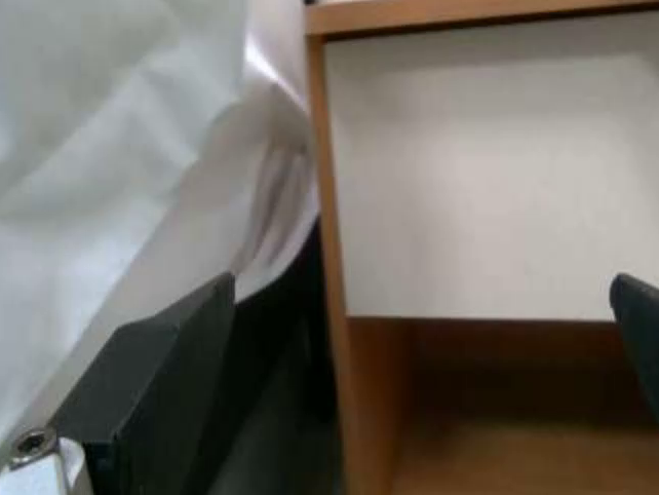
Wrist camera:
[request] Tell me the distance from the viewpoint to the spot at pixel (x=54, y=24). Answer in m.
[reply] 0.161 m.
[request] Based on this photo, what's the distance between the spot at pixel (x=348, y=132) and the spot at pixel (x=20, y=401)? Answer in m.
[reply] 0.227 m.
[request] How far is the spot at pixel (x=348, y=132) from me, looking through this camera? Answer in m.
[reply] 0.333 m.
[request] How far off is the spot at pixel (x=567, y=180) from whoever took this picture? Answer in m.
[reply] 0.297 m.
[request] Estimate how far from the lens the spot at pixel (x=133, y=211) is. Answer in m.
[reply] 0.185 m.
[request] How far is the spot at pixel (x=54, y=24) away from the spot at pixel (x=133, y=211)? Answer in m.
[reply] 0.049 m.
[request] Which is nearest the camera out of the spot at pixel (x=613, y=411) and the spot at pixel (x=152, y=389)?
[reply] The spot at pixel (x=152, y=389).
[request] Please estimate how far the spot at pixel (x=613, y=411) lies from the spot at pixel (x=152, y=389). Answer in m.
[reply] 0.610 m.
